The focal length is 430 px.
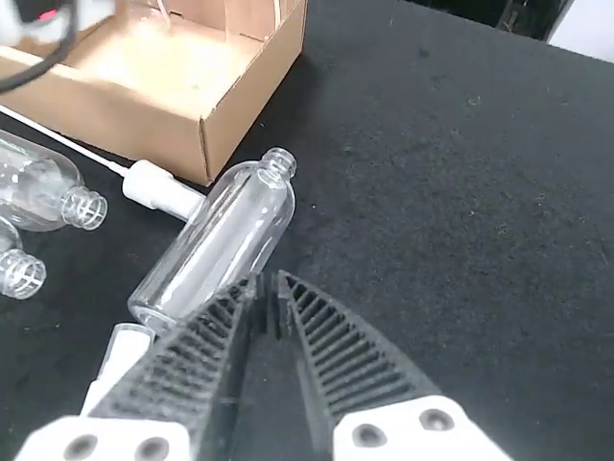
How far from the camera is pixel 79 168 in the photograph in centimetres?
30.3

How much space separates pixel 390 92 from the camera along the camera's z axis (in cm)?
36.8

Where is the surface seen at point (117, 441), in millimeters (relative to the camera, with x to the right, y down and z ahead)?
(-31, 36, 73)

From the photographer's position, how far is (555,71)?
0.405 m

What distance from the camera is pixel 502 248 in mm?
286

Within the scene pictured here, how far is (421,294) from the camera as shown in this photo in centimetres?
26.1

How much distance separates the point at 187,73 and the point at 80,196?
0.170m

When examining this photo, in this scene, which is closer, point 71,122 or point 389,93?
point 71,122

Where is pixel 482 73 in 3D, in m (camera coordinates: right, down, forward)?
(0.163, -0.136, 0.393)

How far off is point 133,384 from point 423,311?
0.643 ft

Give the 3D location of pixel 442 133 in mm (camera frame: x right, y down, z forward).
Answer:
(112, -71, 343)

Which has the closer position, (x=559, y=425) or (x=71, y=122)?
(x=559, y=425)

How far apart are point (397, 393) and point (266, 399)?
6.03 inches

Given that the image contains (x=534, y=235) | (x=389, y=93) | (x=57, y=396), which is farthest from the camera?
(x=389, y=93)

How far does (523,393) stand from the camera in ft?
0.763

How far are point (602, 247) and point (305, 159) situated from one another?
0.210 meters

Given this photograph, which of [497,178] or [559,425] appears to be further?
[497,178]

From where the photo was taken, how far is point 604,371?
24.0 cm

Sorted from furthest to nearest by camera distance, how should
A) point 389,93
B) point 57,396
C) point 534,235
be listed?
point 389,93, point 534,235, point 57,396

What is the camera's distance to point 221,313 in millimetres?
118

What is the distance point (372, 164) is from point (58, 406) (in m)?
0.243

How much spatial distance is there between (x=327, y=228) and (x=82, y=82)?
0.177m

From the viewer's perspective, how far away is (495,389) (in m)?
0.231
